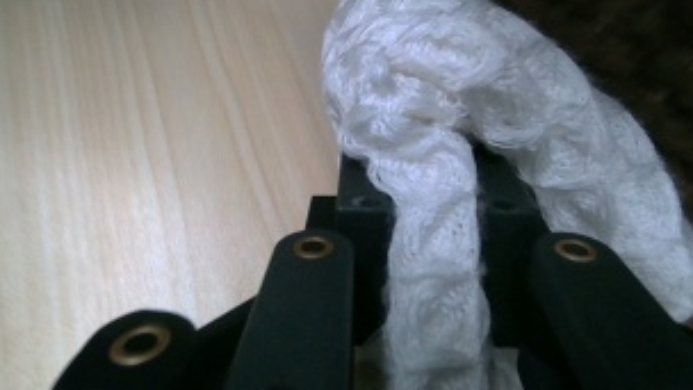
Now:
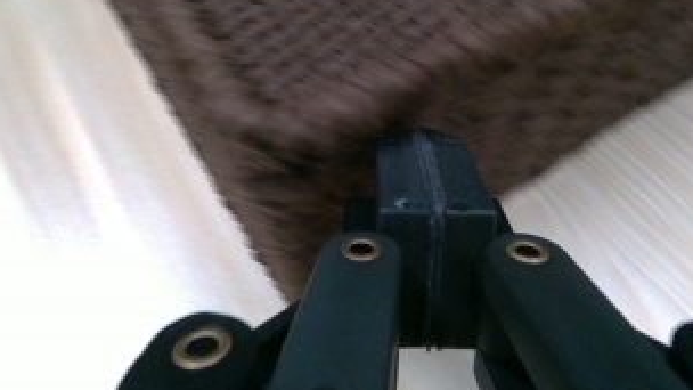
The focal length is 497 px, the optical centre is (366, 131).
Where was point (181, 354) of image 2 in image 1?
on the gripper
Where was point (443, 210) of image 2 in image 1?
on the gripper
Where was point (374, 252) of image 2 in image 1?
on the gripper
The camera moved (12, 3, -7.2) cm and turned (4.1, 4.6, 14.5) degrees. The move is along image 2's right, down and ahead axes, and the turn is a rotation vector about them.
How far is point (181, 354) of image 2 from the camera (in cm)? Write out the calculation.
In image 1: it moves with the camera, so can't triangulate
Depth by eye ≈ 5.5 cm
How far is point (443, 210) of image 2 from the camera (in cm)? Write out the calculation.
In image 1: it moves with the camera, so can't triangulate
Depth by eye ≈ 7.5 cm
